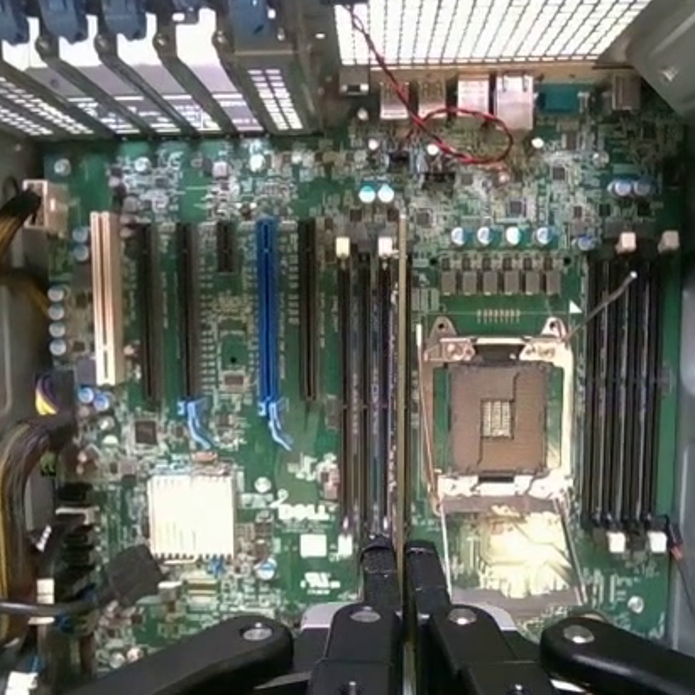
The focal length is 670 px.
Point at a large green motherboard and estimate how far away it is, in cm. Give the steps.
Location: (354, 349)
Edges: (76, 389), (677, 356)
Apparent span = √((677 − 76)² + (389 − 356)²) = 602 px
Physical span ≈ 30.6 cm
Distance = focal length × physical span / apparent span = 670 × 30.6 / 602 = 34.1 cm
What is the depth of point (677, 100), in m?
0.270
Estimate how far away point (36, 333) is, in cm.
33.9
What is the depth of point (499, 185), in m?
0.323
